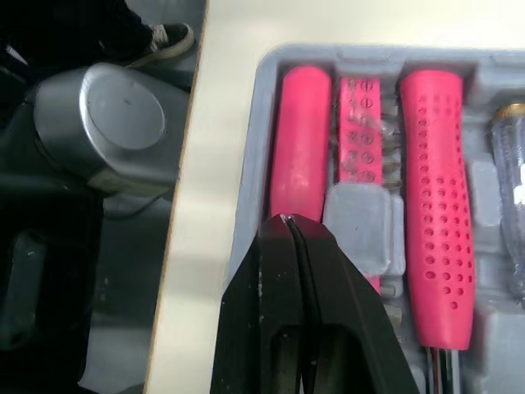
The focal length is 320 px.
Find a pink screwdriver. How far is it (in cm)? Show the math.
Pixel: (440, 250)
Endpoints: (407, 233), (470, 230)
Size in pixels = √((470 - 407)² + (233 - 230)²) = 63 px
Physical size ≈ 2.1 cm
Distance = focal length × physical size / size in pixels = 320 × 2.1 / 63 = 10.7 cm
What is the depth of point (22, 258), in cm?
15.8
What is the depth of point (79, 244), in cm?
19.5
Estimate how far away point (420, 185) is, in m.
0.114
